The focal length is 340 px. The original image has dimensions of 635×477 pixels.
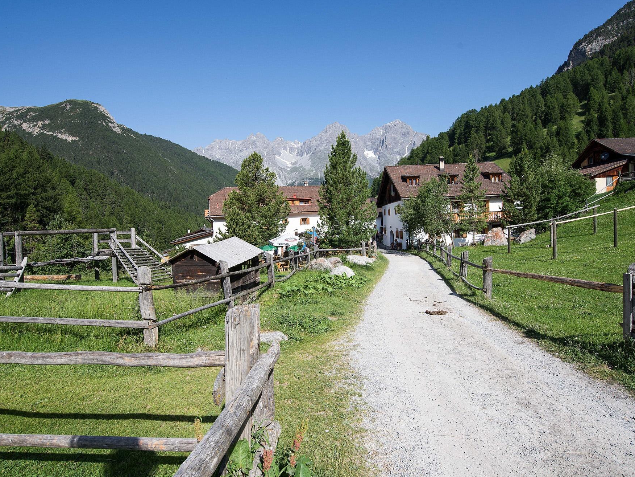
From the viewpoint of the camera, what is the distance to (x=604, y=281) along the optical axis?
10.8m

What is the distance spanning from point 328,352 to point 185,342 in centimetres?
307

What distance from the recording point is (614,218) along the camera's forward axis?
51.7 ft

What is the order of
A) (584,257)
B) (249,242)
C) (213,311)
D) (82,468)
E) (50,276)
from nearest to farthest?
1. (82,468)
2. (213,311)
3. (584,257)
4. (50,276)
5. (249,242)

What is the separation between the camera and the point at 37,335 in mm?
6525

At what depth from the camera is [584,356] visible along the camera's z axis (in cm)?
597

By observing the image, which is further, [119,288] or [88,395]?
[119,288]

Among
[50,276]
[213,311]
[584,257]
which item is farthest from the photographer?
[50,276]

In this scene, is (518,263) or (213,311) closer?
(213,311)

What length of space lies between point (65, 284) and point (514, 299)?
1214cm

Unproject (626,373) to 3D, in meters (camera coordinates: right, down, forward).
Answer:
(4.60, 2.01, 5.24)

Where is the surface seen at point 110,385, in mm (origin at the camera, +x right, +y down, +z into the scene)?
(-3357, 2371, 5409)

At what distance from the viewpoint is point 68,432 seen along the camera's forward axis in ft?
13.2

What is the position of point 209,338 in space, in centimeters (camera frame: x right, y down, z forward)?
(-242, 222, 755)

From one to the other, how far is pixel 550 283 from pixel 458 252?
18351 millimetres

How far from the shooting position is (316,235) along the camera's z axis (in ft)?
128

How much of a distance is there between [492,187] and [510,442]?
49184 millimetres

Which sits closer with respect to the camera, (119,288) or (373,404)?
(373,404)

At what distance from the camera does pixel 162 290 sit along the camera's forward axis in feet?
43.1

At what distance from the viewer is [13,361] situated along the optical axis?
3.42 meters

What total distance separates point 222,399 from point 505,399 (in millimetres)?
3892

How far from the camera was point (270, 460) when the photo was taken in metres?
2.29

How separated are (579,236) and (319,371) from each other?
23.2m
